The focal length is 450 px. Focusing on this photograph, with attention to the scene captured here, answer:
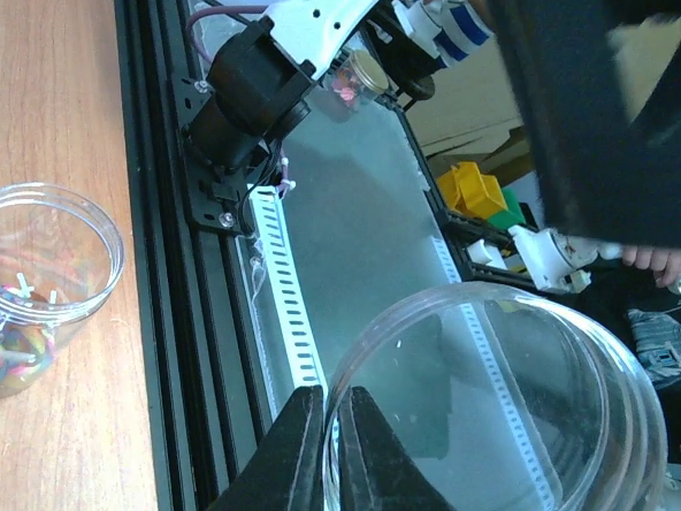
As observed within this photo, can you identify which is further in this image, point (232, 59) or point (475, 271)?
point (475, 271)

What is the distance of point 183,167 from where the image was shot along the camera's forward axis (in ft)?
1.379

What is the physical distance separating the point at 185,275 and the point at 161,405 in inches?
4.26

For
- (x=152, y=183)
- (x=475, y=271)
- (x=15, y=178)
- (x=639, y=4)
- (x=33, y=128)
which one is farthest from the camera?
(x=475, y=271)

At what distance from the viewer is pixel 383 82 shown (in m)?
0.820

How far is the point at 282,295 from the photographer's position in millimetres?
442

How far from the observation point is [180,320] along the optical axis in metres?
0.358

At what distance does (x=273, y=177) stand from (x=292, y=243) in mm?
88

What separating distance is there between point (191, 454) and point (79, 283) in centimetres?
16.8

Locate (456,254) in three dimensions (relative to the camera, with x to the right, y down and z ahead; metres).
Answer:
(0.199, -0.001, 0.781)

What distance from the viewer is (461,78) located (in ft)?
7.912

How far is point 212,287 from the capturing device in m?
0.388

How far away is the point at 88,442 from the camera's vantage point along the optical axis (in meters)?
0.265

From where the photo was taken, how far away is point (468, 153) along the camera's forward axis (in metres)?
2.842

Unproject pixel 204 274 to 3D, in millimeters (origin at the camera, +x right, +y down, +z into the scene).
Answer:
(-119, 16, 390)

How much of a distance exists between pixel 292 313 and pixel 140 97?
0.269m

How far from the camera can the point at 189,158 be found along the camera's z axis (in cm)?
42.8

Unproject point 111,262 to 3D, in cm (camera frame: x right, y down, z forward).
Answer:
(-10.9, 0.4, 20.9)

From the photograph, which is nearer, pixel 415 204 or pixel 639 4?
pixel 639 4

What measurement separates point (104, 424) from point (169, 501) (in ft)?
0.217

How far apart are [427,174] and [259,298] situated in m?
0.557

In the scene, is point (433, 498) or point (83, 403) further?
point (83, 403)

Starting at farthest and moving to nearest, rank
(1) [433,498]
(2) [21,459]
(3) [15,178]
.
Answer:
(3) [15,178]
(2) [21,459]
(1) [433,498]
